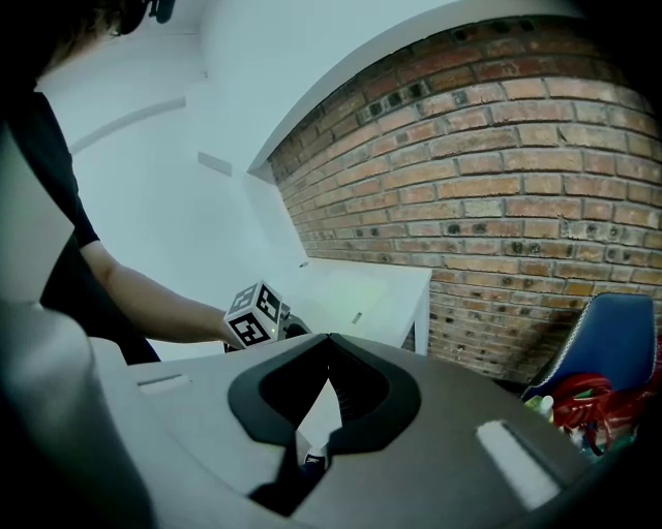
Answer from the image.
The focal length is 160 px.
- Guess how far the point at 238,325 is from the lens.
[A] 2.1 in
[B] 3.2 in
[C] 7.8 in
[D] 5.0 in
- [C] 7.8 in
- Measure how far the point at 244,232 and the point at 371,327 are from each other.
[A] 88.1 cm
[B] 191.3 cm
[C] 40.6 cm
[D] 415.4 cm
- [A] 88.1 cm
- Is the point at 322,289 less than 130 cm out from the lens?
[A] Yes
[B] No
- [A] Yes
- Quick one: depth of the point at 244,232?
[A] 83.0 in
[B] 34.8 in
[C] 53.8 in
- [B] 34.8 in
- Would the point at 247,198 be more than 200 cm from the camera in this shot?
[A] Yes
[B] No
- [B] No
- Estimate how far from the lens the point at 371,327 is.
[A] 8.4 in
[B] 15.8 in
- [B] 15.8 in
